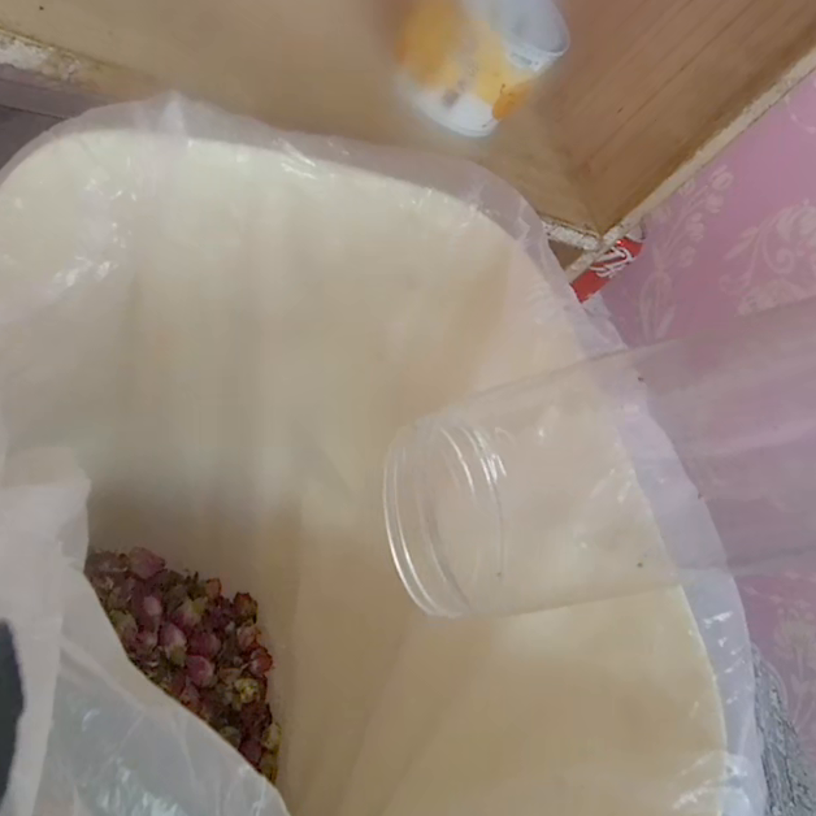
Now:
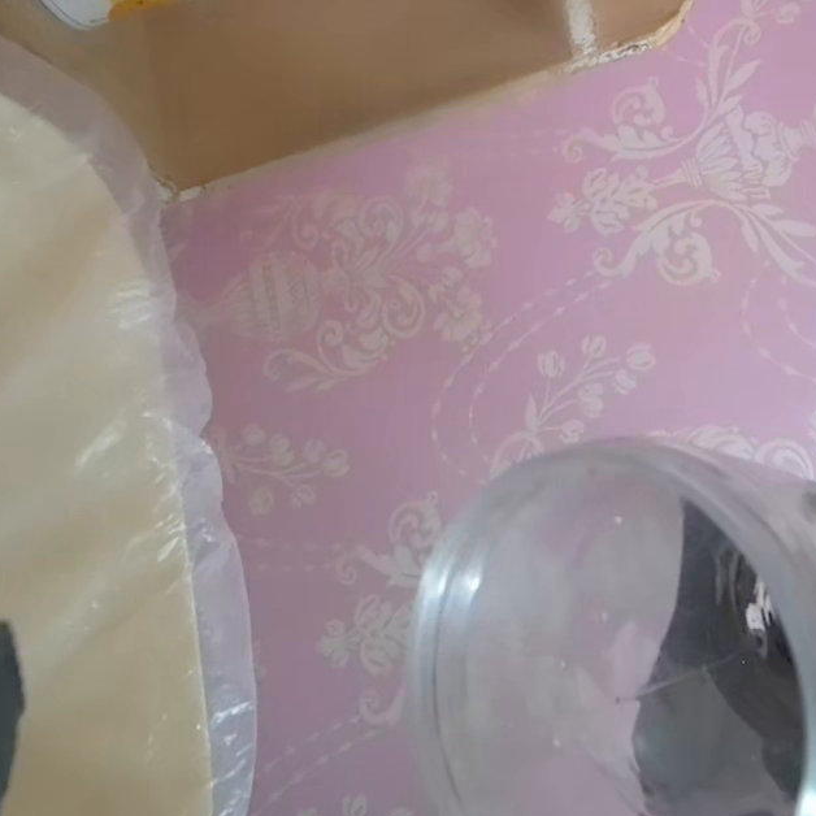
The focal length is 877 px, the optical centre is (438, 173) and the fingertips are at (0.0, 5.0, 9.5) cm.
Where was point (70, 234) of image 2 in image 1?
[487, 269]
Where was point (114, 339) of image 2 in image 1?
[535, 334]
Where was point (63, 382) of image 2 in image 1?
[511, 377]
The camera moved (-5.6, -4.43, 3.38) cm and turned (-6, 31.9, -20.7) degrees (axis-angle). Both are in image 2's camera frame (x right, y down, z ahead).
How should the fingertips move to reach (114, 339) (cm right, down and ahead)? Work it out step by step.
Match in image 1: (535, 334)
Lens distortion: small
Without the rotation = (535, 334) rotated by (6, -31.9, 20.7) degrees = (-24, 184)
Disparity in y = 184 - 339 = -155 px
Pixels from centre = 184 - 173 = 11 px
Depth = (focal length * move down - pixels from centre * move ahead) / disparity = (877 * (-4.43) - 11 * 3.38) / (-155) = (-3885.11 - 37.18) / (-155) = -3922.29 / (-155) = 25.3 cm
Right of the camera: about -9.4 cm
Down from the camera: about 4.5 cm
Offset = (right, down, depth) - fingertips = (-9.4, 4.5, 25.3) - (0.0, 5.0, 9.5) = (-9.4, -0.5, 15.8) cm
Would closing now pinch that exact spot? no
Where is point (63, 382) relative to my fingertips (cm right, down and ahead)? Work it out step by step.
Match in image 1: (511, 377)
Lens distortion: small
Without the rotation = (511, 377) rotated by (6, -31.9, 20.7) degrees = (-71, 221)
Disparity in y = 221 - 382 = -161 px
Pixels from centre = 221 - 173 = 48 px
Depth = (focal length * move down - pixels from centre * move ahead) / disparity = (877 * (-4.43) - 48 * 3.38) / (-161) = (-3885.11 - 162.24) / (-161) = -4047.35 / (-161) = 25.1 cm
Right of the camera: about -10.8 cm
Down from the camera: about 5.6 cm
Offset = (right, down, depth) - fingertips = (-10.8, 5.6, 25.1) - (0.0, 5.0, 9.5) = (-10.8, 0.6, 15.6) cm
Would closing now pinch that exact spot? no
